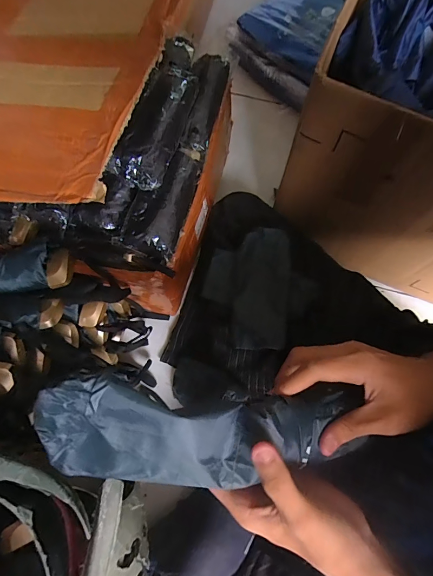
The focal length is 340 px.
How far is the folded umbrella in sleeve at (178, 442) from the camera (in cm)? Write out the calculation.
Edges: (39, 392), (355, 407)
True size ≈ 22.3 cm
Size in pixels = √((355 − 39)² + (407 − 392)²) = 316 px
Distance from the camera = focal length × true size ÷ size in pixels = 340 × 22.3 ÷ 316 = 24.0 cm
